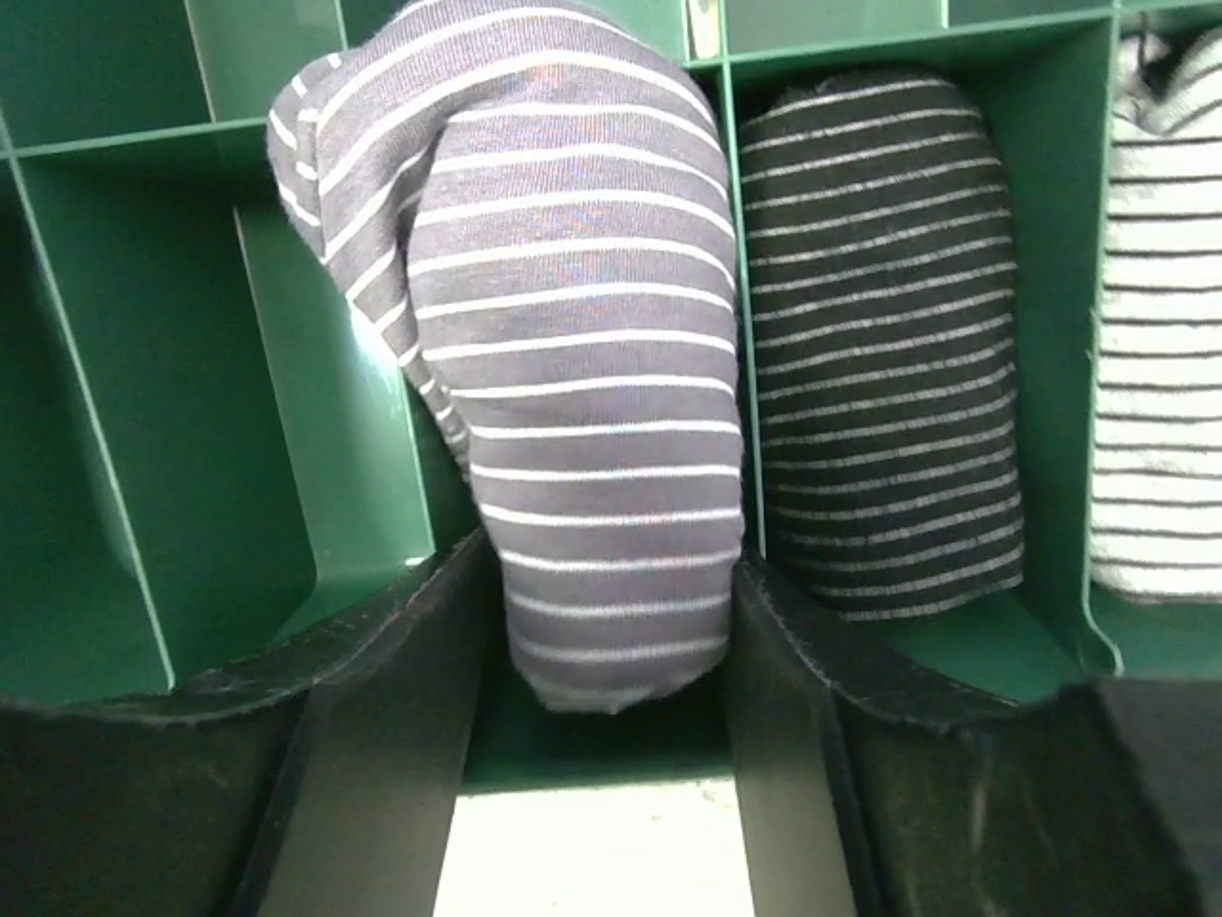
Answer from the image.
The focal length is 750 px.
Input: The dark striped roll at pixel (869, 325) is fixed in place; which horizontal direction should the underwear at pixel (554, 287) be shifted to reach it?
Output: right
Input: I need to know whether the dark striped roll at pixel (869, 325) is narrow enough for fingers that open to 10cm. Is it? Write 1 for yes and 0 for no.
Output: 1
Input: what move in the camera's directions, left/right, up/down and forward/back, gets the dark striped roll at pixel (869, 325) to where the green divided tray at pixel (134, 383) is?
Output: left by 14.2cm, down by 0.9cm, forward by 1.3cm
